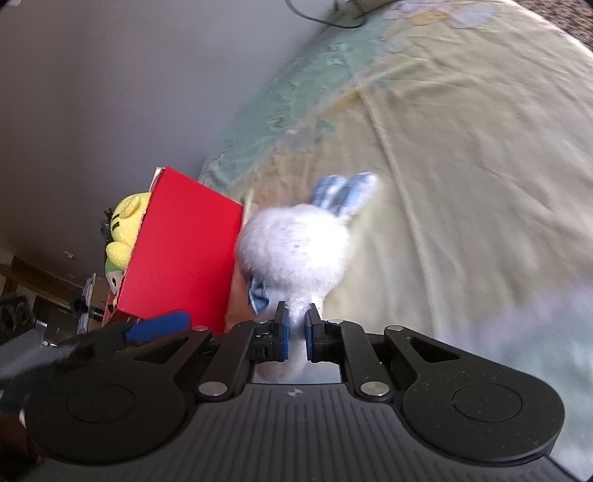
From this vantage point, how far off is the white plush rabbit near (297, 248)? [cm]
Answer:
The white plush rabbit near (297, 248) appears at a camera distance of 13.9 cm.
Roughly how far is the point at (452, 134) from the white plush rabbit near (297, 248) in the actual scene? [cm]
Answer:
The vector from the point at (452, 134) to the white plush rabbit near (297, 248) has a length of 13.8 cm.
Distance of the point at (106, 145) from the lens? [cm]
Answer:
The estimated depth of the point at (106, 145) from the camera is 73.1 cm.
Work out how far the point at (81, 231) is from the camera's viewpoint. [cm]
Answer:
Relative to the camera, the point at (81, 231) sits at a depth of 120.6 cm.
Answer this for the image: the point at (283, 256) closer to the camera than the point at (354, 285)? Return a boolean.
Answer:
true
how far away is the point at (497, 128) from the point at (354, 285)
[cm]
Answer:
Measured point to point, the point at (354, 285) and the point at (497, 128) are 14.8 cm apart.
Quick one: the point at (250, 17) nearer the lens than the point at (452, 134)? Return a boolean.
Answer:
false
